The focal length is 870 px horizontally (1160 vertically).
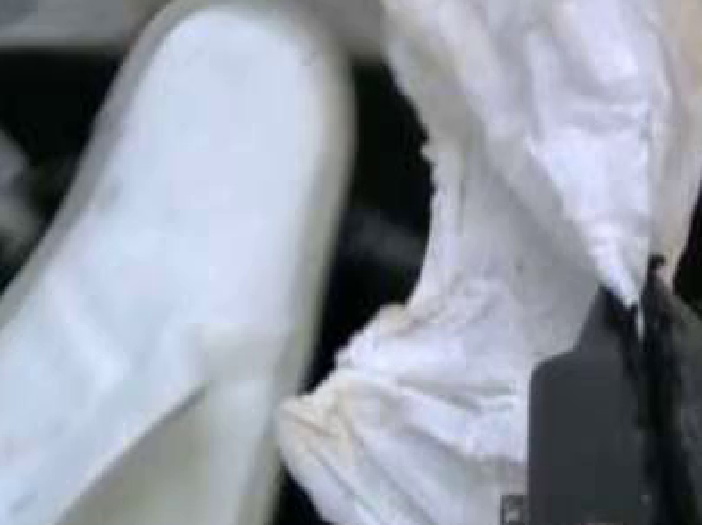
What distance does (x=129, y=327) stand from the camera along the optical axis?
0.893ft

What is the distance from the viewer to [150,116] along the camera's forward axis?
1.009 feet

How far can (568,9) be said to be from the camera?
5.57 inches

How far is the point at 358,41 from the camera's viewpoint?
59.2 centimetres

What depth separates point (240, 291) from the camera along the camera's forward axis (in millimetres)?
271

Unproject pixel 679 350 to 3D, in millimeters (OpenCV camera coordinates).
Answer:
(47, 9, 118)

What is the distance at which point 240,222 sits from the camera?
281 mm

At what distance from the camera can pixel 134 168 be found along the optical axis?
299 millimetres

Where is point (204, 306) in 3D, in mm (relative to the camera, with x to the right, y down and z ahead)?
(-40, 10, 268)

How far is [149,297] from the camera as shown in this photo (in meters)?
0.27

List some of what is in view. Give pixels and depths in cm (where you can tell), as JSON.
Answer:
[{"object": "white slipper", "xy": [34, 518]}, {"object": "crumpled white tissue", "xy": [554, 54], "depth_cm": 14.4}]
